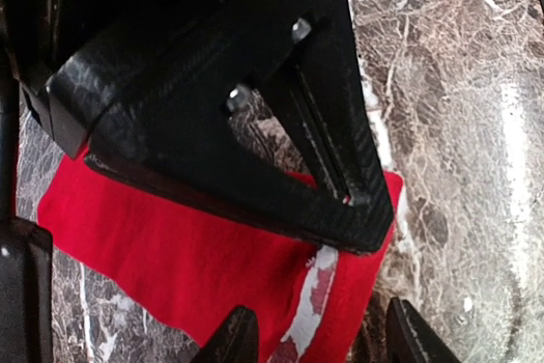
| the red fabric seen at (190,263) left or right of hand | left |
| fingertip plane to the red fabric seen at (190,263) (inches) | 1.7 |
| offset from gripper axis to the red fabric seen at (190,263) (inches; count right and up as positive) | -2.2, -1.0 |
